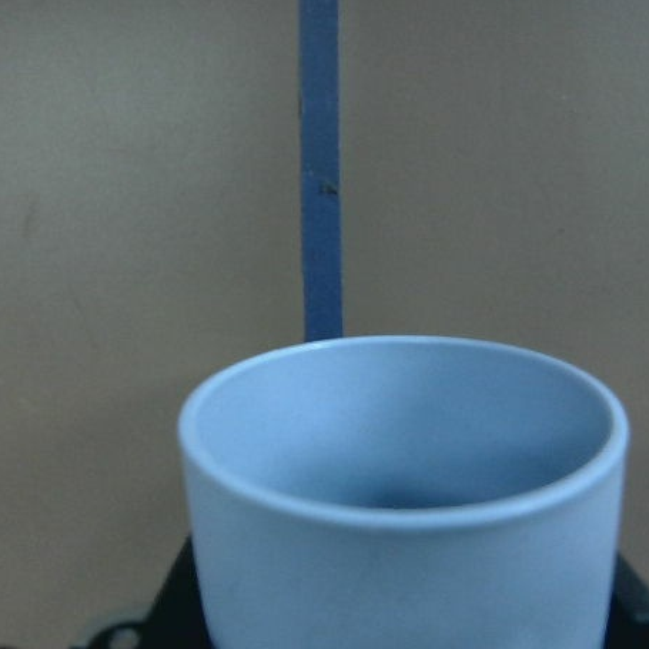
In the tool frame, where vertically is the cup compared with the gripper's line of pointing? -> Up 0.4 in
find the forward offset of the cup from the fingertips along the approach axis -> ~0.4 in
